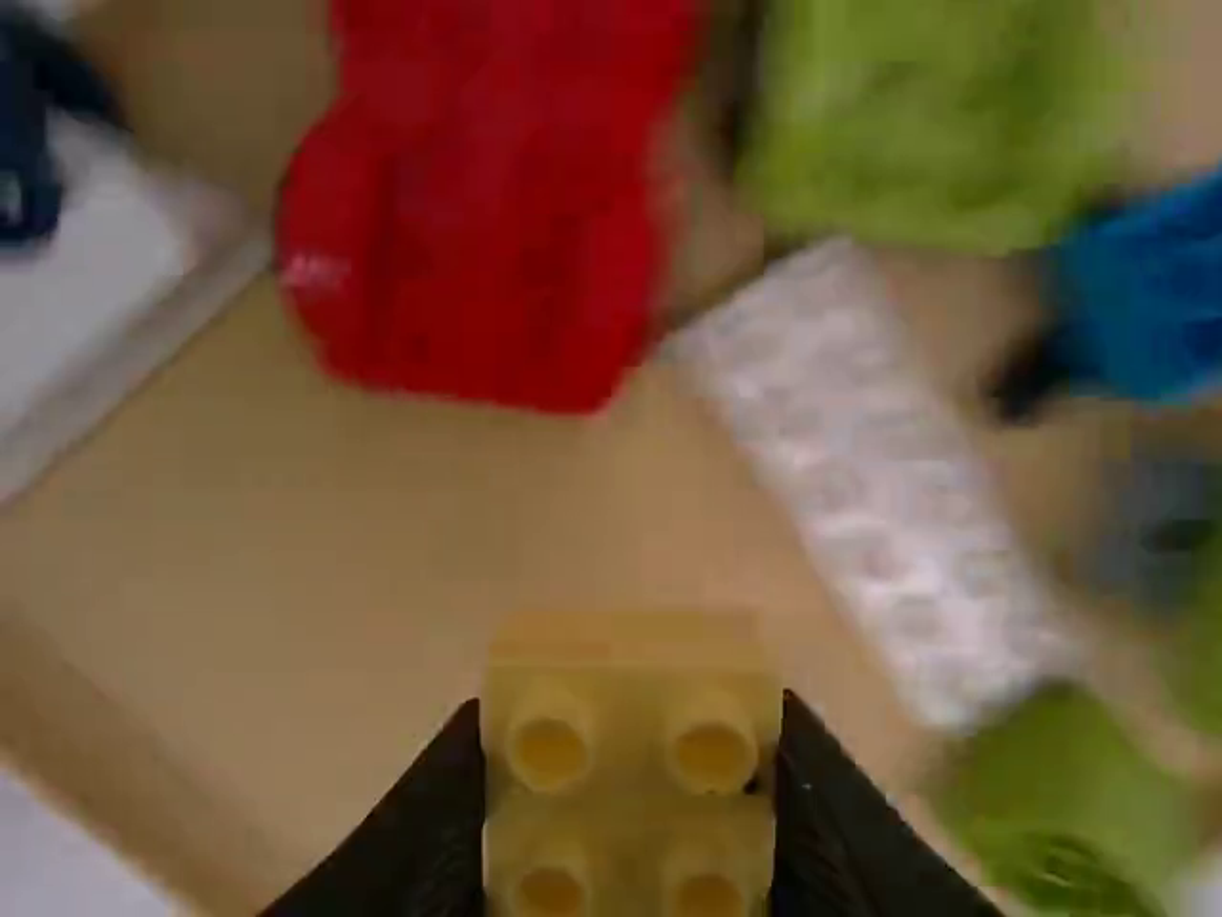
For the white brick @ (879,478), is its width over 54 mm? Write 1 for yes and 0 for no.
0
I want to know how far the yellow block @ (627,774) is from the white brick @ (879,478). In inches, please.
roughly 3.6 in
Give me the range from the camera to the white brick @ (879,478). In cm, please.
It's 14.9 cm away.
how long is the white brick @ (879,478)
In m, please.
0.104 m end to end.
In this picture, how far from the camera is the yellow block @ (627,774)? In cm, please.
Approximately 7.7 cm.
